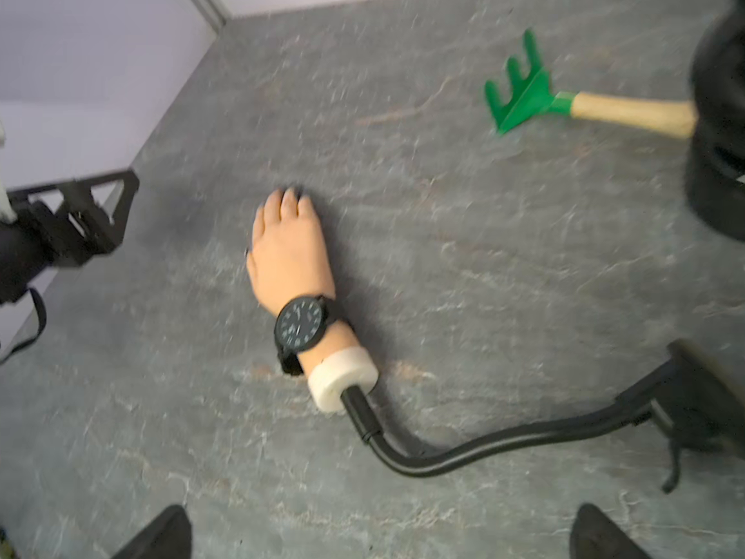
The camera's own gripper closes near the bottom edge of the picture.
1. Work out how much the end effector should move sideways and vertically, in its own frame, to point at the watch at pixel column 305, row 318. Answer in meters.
Left: 0.052 meters; down: 0.071 meters.
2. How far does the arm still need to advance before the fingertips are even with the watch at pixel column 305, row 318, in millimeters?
211 millimeters.
